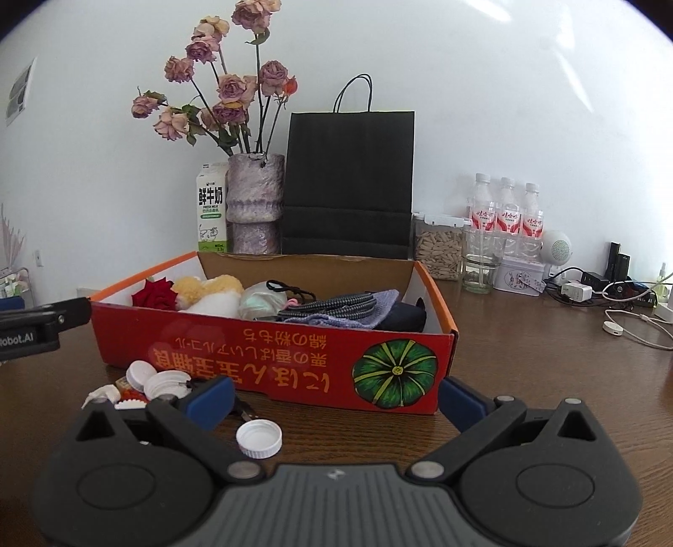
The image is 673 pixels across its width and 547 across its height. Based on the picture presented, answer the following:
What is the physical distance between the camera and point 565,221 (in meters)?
0.588

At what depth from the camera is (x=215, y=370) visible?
0.230m

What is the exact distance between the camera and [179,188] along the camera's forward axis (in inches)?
29.23

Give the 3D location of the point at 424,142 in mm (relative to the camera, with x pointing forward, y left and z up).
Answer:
(604, -192, 354)

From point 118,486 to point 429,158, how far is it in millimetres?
717

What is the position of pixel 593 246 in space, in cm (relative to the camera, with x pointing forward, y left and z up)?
(58.7, -65.0, 14.5)

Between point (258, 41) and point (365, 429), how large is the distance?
0.571 meters

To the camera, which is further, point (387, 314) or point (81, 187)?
point (81, 187)

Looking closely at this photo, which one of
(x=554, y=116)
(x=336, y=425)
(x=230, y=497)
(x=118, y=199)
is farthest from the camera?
(x=118, y=199)

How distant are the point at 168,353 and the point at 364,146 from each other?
0.498m

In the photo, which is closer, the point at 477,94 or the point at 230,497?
the point at 230,497

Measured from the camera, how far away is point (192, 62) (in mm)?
460

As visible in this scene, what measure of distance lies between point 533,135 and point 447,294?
0.458 metres

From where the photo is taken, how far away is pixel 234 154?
59.8 centimetres

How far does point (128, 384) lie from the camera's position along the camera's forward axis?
0.703ft

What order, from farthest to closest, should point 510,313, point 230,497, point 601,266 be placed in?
point 601,266, point 510,313, point 230,497

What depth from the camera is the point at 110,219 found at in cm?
81.7

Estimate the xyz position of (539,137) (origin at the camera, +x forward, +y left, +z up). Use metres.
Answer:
(0.537, -0.471, 0.386)

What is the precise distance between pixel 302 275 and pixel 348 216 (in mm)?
212

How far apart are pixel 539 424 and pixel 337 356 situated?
150 mm

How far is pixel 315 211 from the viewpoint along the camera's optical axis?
59.5 cm

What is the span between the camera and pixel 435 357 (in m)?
0.203

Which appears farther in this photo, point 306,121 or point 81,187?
point 81,187
